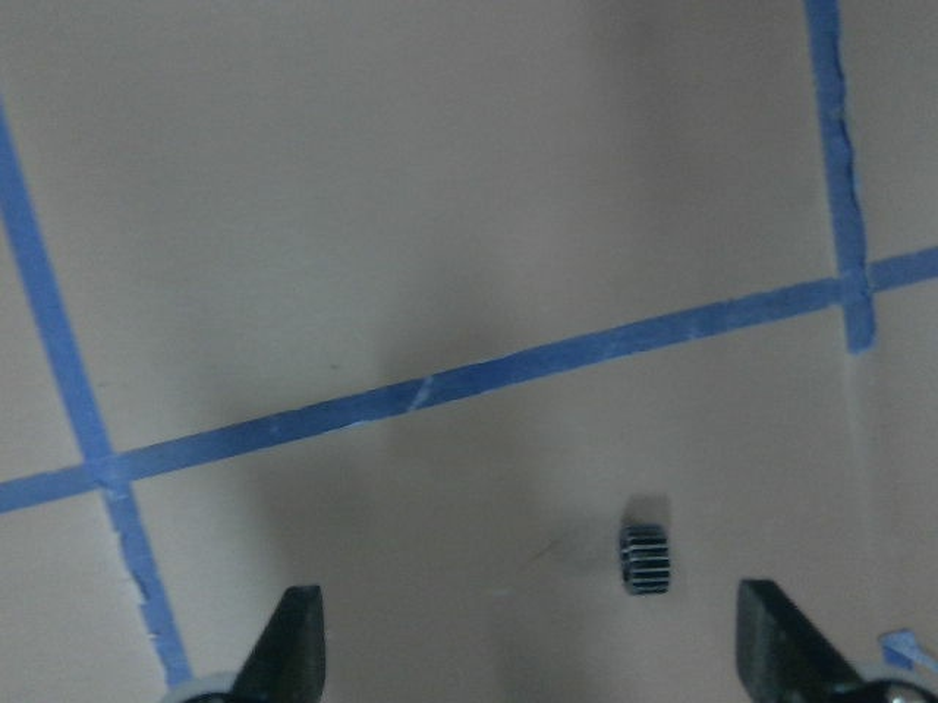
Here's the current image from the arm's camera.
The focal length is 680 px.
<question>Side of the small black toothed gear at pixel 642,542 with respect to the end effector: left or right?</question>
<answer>To line up with the small black toothed gear at pixel 642,542, the gripper must shift right.</answer>
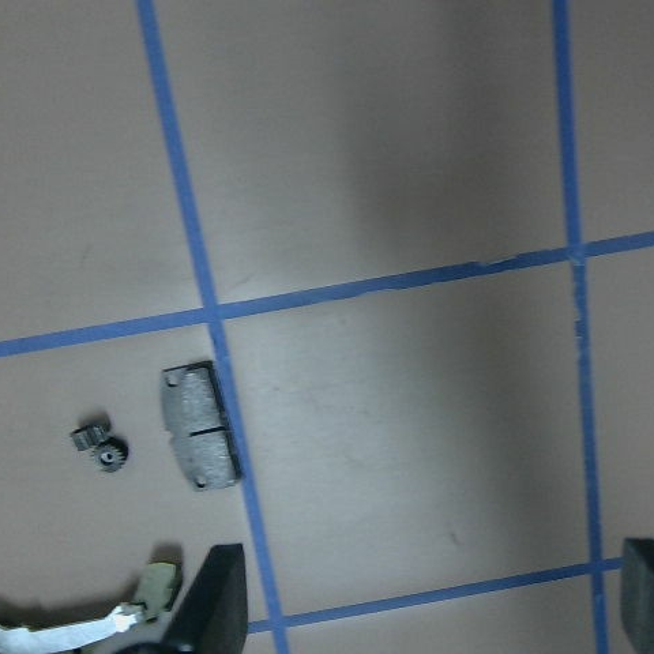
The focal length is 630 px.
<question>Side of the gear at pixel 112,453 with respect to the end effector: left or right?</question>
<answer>To line up with the gear at pixel 112,453, the gripper must shift left.</answer>
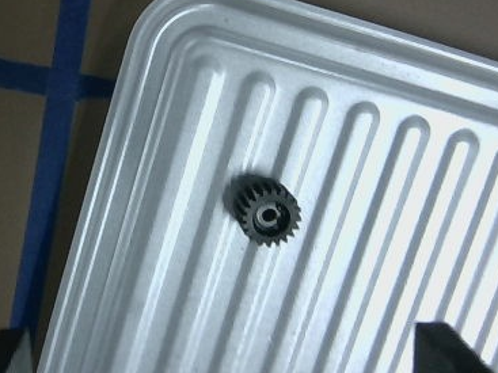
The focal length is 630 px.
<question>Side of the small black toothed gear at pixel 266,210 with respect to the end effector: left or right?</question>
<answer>To line up with the small black toothed gear at pixel 266,210, the gripper must shift right.</answer>
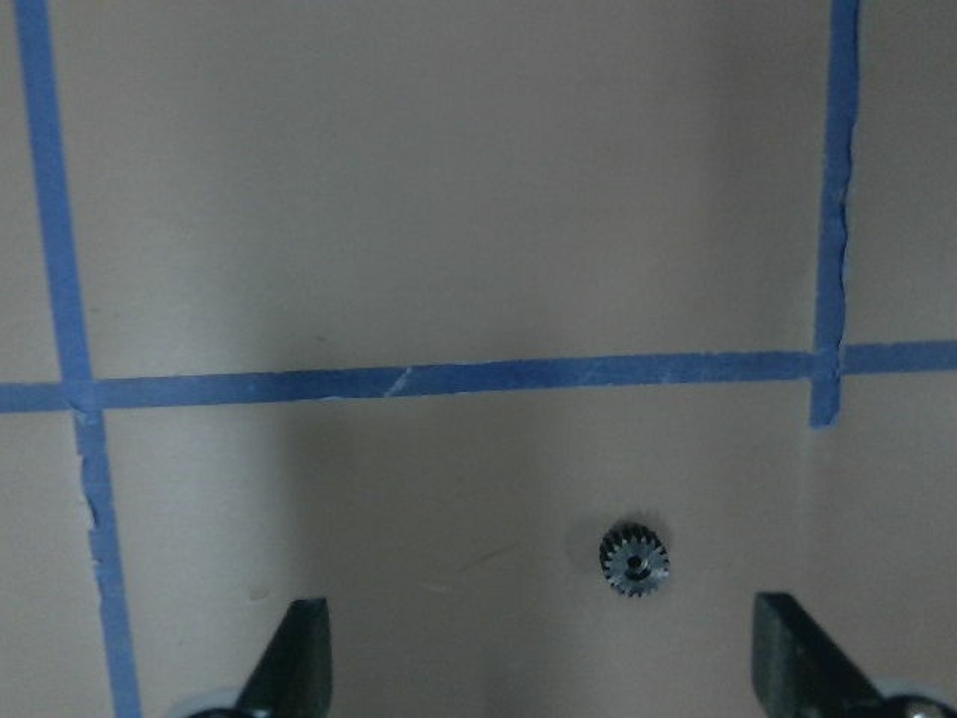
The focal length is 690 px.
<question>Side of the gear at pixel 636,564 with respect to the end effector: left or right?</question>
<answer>To line up with the gear at pixel 636,564, the gripper must shift right.</answer>
